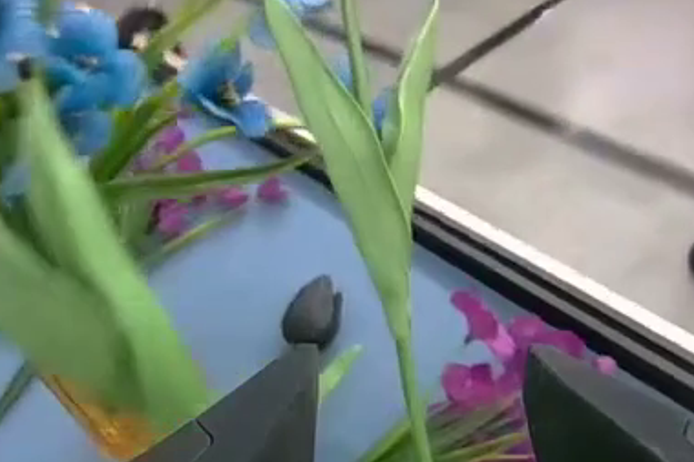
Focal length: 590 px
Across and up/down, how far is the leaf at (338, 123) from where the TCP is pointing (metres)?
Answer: Aligning the claw with the leaf at (338, 123) in the gripper frame takes 0.021 metres left and 0.038 metres up.
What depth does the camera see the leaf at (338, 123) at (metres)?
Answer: The z-distance from the camera to the leaf at (338, 123) is 0.153 metres.
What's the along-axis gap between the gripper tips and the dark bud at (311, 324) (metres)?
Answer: The fingertips would come level with the dark bud at (311, 324) after a forward move of 0.212 metres.
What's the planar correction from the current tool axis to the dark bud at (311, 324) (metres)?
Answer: Aligning the claw with the dark bud at (311, 324) in the gripper's own frame takes 0.050 metres left and 0.092 metres down.
